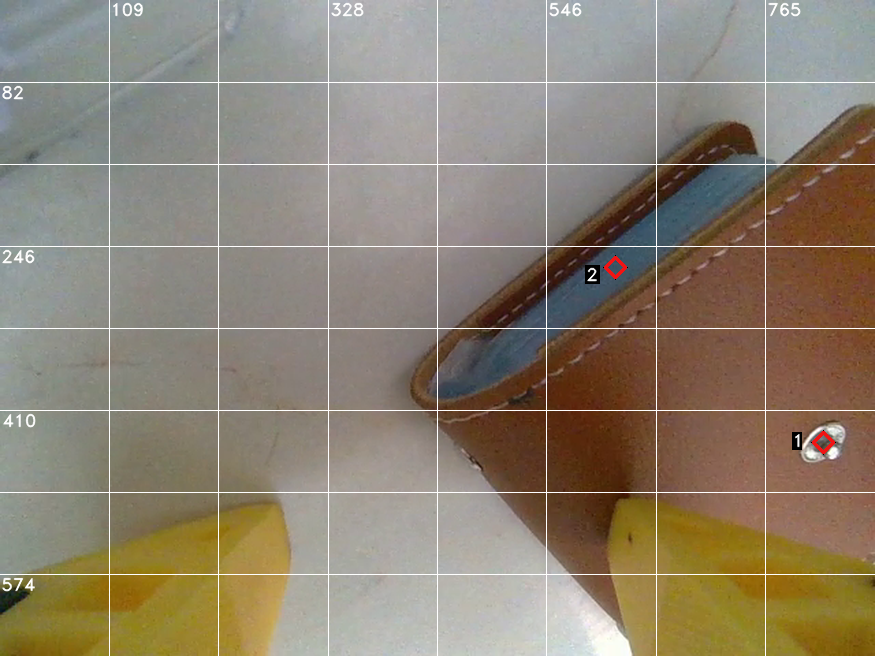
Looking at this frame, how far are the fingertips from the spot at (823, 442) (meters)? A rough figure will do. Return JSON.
{"result_m": 0.07}
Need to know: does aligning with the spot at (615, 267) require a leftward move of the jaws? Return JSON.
{"result": false}
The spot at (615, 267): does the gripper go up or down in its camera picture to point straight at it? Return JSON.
{"result": "up"}
